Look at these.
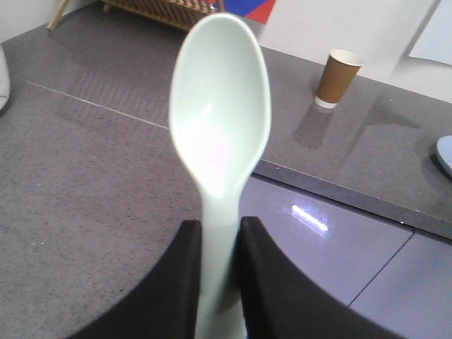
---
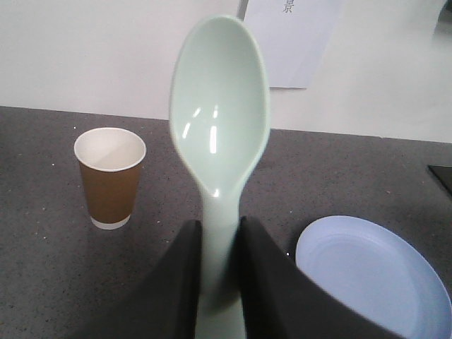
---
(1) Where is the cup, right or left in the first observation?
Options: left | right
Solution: right
